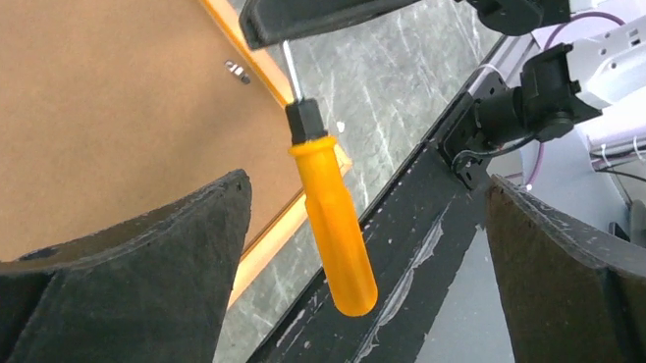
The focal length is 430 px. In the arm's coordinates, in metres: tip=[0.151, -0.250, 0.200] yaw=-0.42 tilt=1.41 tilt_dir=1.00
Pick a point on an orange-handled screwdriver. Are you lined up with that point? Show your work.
Orange-handled screwdriver: at (332, 220)
Where the gripper would land if it went straight down: (335, 192)
Offset right in the picture: about 0.002 m
Offset up in the picture: about -0.010 m
Picture right, in the arm's axes = (cos(yaw), sin(yaw)) = (cos(-0.42), sin(-0.42)) = (0.913, -0.408)
Picture up, in the arm's axes = (-sin(yaw), cos(yaw)) = (0.408, 0.913)
Move = offset right * picture right + offset up * picture up = 0.002 * (0.913, -0.408) + (-0.010) * (0.408, 0.913) = (-0.002, -0.010) m
Target = tip + move = (0.151, -0.250) + (-0.002, -0.010) = (0.149, -0.260) m
Length of the move = sqrt((-0.002)^2 + (-0.010)^2) = 0.010 m
Lined up (within 0.02 m)? 0.010 < 0.02, so yes
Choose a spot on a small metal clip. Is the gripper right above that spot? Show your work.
Small metal clip: at (236, 71)
Where the gripper would land if it went straight down: (335, 192)
Offset right in the picture: about 0.005 m (as if seen from straight overhead; perspective puts the point's pixel left of the landing spot)
Offset up in the picture: about 0.133 m
Picture right, in the arm's axes = (cos(yaw), sin(yaw)) = (cos(-0.42), sin(-0.42)) = (0.913, -0.408)
Picture up, in the arm's axes = (-sin(yaw), cos(yaw)) = (0.408, 0.913)
Move = offset right * picture right + offset up * picture up = 0.005 * (0.913, -0.408) + 0.133 * (0.408, 0.913) = (0.059, 0.119) m
Target = tip + move = (0.151, -0.250) + (0.059, 0.119) = (0.210, -0.131) m
Length of the move = sqrt(0.059^2 + 0.119^2) = 0.133 m
Lined up (within 0.02 m)? 0.133 >= 0.02, so no
